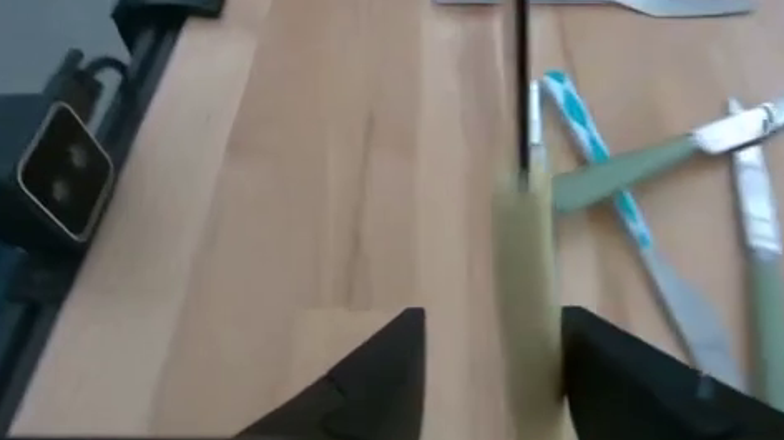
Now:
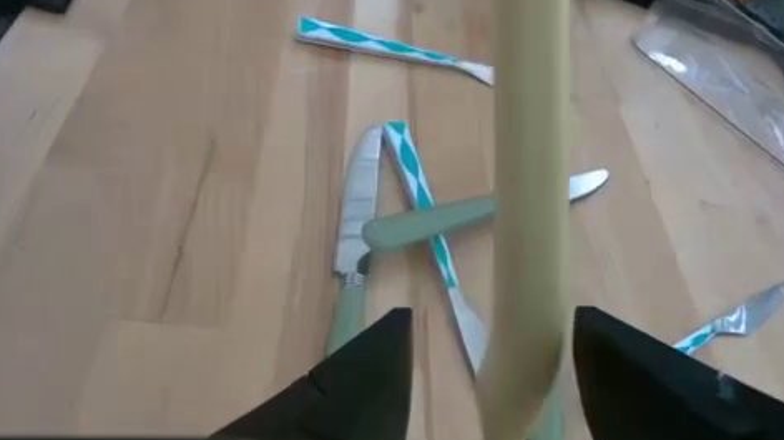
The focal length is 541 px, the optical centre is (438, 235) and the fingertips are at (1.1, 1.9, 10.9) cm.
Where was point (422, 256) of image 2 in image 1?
[605, 214]
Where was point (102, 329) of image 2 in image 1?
[293, 320]
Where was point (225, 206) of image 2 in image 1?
[391, 183]
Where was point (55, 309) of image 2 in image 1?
[252, 303]
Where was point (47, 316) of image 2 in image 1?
[246, 310]
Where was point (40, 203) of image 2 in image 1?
[226, 201]
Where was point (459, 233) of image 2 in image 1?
[646, 183]
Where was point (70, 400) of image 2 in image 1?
[273, 388]
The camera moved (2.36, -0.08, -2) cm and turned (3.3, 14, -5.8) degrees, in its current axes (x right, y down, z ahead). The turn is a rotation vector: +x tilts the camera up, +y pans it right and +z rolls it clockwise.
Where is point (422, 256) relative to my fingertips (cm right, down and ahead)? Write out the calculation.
Match in image 1: (605, 214)
Lens distortion: small
Without the rotation = (605, 214) rotated by (-3.3, -14, 5.8) degrees = (468, 255)
Disparity in x = 468 − 422 = 46 px
Pixels from centre = 468 − 438 = 30 px
Depth = (focal length × move right − pixels from centre × move ahead) ÷ disparity = (541 × 2.36 − 30 × (-2)) ÷ 46 = (1276.76 − (-60)) ÷ 46 = 1336.76 ÷ 46 = 29.1 cm
Right of the camera = (x − centre x) × depth ÷ focal length = (422 − 438) × 29.1 ÷ 541 = -0.9 cm
Down from the camera = (y − centre y) × depth ÷ focal length = (256 − 235) × 29.1 ÷ 541 = 1.1 cm
From the fingertips = (right, down, depth) − fingertips = (-0.9, 1.1, 29.1) − (1.1, 1.9, 10.9) = (-2.0, -0.8, 18.2) cm
Is that point where the fingertips would close? no
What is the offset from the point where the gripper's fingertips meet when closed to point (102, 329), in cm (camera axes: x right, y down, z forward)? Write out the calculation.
Match in image 1: (293, 320)
Lens distortion: small, but there's too little parallax to triangulate reliably
Depth by eye ≈ 21.4 cm
Right of the camera ≈ -13.5 cm
Down from the camera ≈ 3.8 cm
From the fingertips = (right, down, depth) − fingertips = (-13.5, 3.8, 21.4) − (1.1, 1.9, 10.9) = (-14.6, 1.9, 10.5) cm
Is that point where the fingertips would close? no
